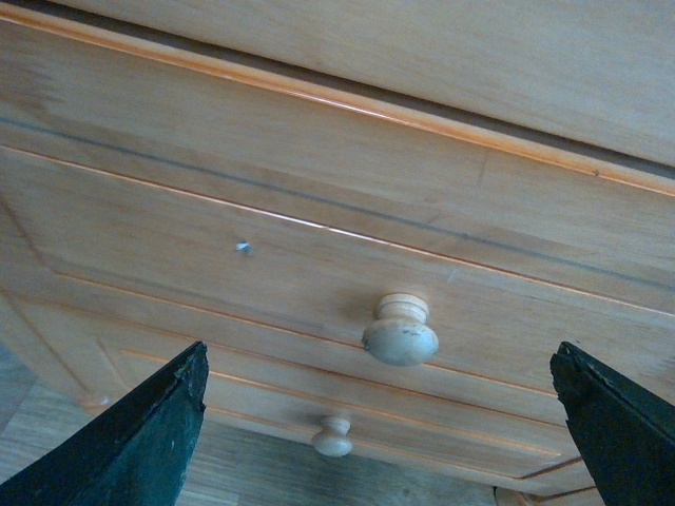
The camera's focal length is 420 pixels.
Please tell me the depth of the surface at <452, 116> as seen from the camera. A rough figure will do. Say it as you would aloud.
four inches

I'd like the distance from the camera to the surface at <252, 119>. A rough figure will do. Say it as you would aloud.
four inches

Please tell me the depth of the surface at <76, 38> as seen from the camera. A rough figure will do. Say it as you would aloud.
four inches

